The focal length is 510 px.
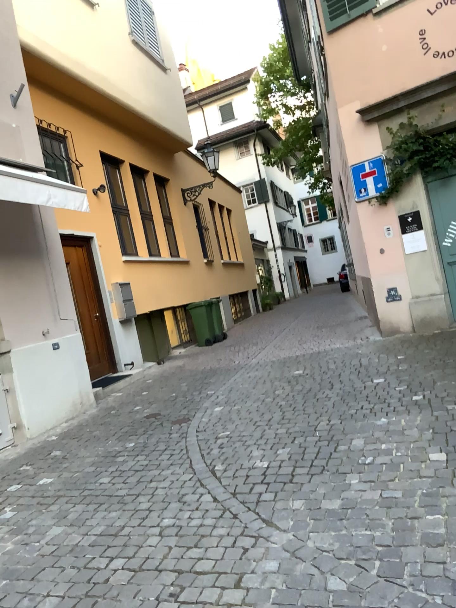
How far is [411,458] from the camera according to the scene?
3180 mm

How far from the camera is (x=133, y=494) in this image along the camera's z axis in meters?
3.47

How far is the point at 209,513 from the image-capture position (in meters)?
3.01

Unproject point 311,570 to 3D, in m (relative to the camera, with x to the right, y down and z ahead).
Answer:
(0.38, 1.22, 2.27)

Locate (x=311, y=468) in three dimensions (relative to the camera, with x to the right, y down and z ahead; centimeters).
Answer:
(56, 113, 336)

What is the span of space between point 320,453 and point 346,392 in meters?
1.47

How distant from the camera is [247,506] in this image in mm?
3012

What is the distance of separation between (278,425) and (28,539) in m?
2.14

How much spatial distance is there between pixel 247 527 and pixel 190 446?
1582mm

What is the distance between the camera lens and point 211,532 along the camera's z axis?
277 centimetres

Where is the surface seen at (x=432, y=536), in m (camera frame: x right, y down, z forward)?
(0.95, 1.11, 2.35)

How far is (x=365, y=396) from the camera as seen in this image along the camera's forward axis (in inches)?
183

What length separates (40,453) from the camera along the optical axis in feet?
15.5

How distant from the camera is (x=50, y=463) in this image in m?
4.41

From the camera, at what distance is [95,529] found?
3.02 m
